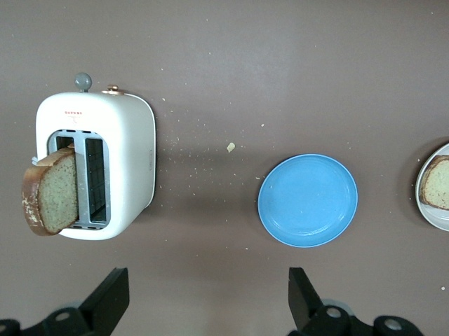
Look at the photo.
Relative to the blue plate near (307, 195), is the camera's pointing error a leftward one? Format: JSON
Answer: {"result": "yes"}
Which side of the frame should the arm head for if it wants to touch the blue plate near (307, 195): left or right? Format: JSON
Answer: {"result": "right"}
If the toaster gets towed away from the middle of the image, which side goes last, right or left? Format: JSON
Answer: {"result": "right"}
